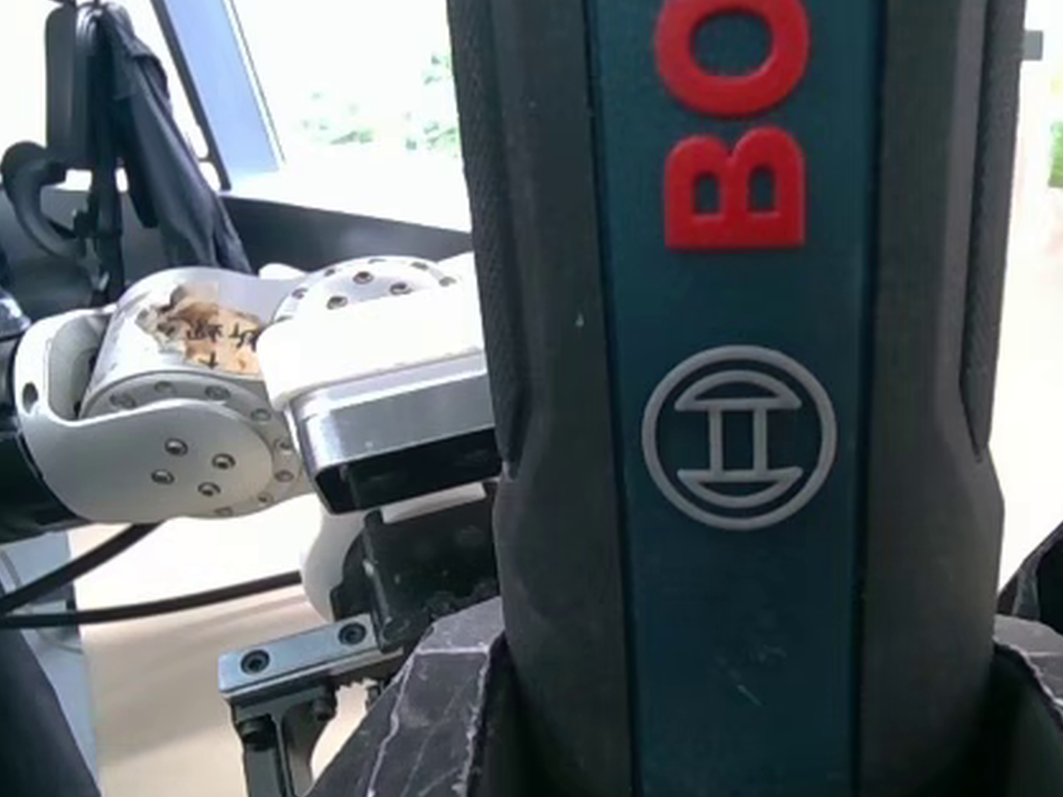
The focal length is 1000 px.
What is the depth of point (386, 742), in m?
0.07
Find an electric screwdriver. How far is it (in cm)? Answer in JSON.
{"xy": [742, 118], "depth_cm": 5.7}
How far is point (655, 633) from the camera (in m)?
0.07
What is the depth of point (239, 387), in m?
0.24
